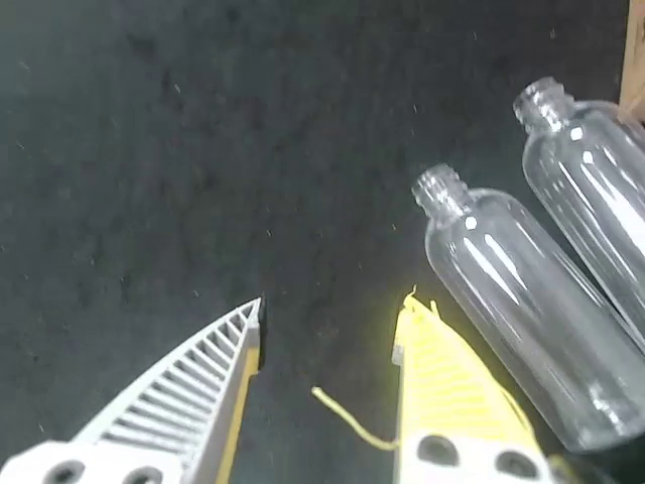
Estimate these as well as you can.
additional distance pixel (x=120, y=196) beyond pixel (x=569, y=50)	5 cm
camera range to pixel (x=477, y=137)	21 cm
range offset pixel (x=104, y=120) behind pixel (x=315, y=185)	5 cm
